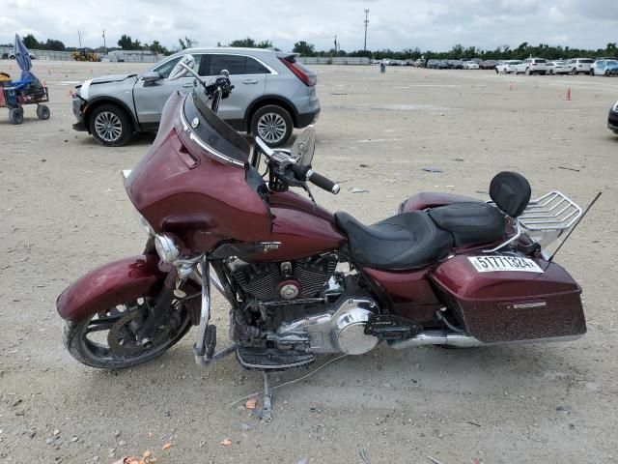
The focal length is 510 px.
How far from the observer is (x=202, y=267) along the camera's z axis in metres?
2.53

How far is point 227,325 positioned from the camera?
3.58m

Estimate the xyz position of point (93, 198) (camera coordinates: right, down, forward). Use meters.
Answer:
(-2.59, -0.40, 6.14)

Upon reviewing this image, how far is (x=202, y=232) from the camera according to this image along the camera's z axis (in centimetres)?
235

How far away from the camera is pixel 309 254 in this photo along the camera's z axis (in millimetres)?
2533

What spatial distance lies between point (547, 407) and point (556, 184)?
4807mm

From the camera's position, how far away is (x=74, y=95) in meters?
9.38

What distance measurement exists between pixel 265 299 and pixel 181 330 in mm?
790

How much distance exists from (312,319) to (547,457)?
1336 mm

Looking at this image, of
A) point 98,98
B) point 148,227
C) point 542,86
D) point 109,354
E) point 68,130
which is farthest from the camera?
point 542,86

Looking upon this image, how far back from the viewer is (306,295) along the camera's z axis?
270 centimetres

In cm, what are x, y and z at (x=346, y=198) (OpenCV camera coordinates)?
(45, -40, 618)

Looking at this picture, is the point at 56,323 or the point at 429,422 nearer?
the point at 429,422

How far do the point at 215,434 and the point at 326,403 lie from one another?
2.08 feet

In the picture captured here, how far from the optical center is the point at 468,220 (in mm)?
2756

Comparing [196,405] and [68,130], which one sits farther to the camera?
[68,130]

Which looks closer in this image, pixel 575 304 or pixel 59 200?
pixel 575 304

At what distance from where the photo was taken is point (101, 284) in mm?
2744

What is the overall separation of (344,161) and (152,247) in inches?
223

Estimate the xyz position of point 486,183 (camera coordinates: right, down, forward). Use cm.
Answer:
(239, -66, 690)

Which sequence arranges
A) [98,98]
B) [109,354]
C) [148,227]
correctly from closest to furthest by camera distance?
[148,227] < [109,354] < [98,98]

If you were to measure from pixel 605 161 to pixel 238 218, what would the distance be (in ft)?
25.9

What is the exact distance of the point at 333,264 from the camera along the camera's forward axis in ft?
8.84
